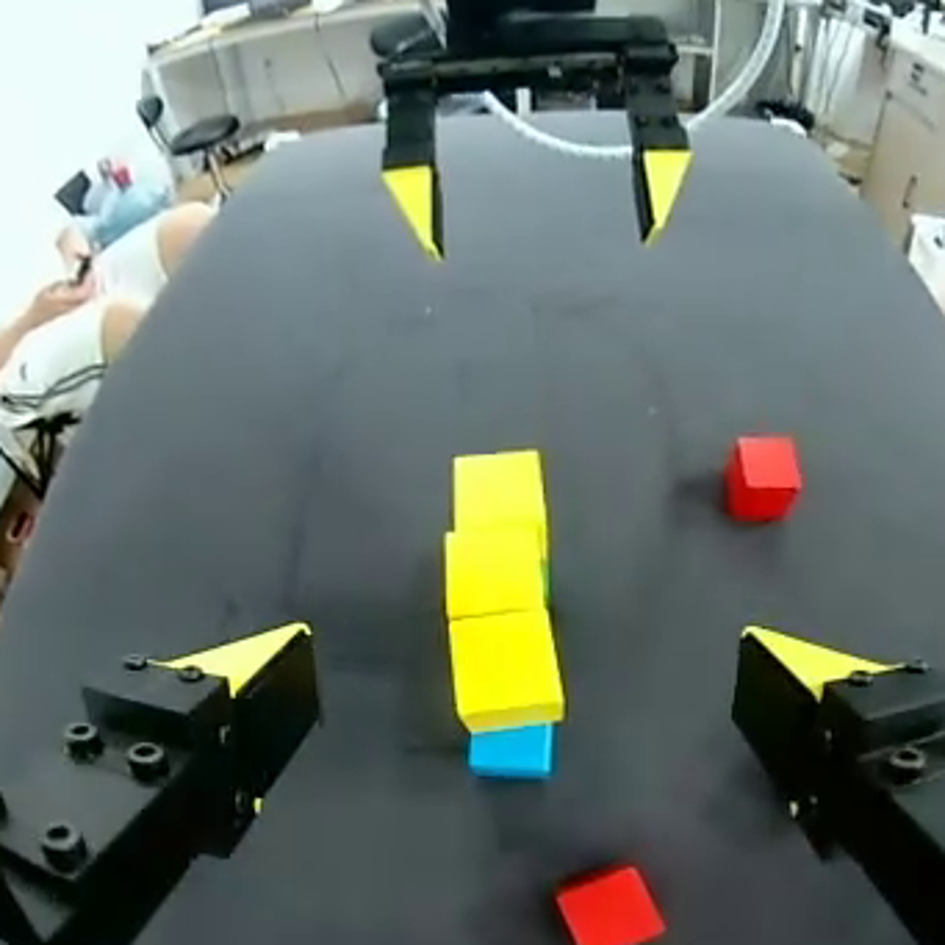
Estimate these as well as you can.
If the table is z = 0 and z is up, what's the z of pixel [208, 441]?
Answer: About 0.0 cm.
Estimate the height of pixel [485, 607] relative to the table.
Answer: About 8.8 cm.
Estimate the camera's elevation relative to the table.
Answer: About 25.7 cm.
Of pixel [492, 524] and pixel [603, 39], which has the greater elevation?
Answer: Pixel [603, 39].
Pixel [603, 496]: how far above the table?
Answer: About 0.0 cm.
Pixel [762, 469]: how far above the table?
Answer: About 3.0 cm.
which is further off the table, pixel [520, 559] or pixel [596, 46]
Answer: Pixel [596, 46].
